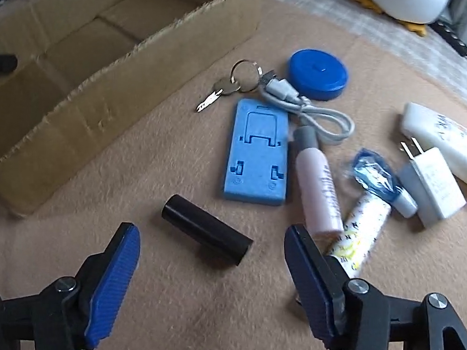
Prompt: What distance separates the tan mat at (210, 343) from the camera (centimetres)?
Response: It's about 13.0 cm away.

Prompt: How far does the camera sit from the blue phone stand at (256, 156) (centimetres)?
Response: 18.0 cm or so.

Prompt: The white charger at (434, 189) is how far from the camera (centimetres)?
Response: Around 14.4 cm.

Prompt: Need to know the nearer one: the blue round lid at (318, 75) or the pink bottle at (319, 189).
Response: The pink bottle is closer.

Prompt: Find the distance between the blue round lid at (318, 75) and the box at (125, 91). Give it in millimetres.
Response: Roughly 143 mm.

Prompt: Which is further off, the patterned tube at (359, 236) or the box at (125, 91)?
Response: The box, it's more distant.

